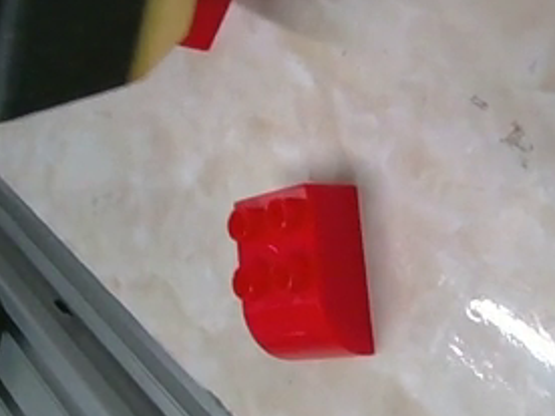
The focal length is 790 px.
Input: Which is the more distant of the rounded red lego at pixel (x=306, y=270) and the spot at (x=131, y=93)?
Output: That's the spot at (x=131, y=93).
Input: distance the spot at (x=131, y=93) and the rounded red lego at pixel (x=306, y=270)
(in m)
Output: Around 0.134 meters, point to point.
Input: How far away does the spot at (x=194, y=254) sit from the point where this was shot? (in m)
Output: Depth: 0.281 meters.
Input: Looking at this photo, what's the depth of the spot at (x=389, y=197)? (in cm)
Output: Close to 21.4 centimeters.
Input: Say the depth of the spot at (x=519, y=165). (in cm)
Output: Maybe 18.3 centimeters.
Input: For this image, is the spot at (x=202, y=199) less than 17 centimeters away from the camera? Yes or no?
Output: no
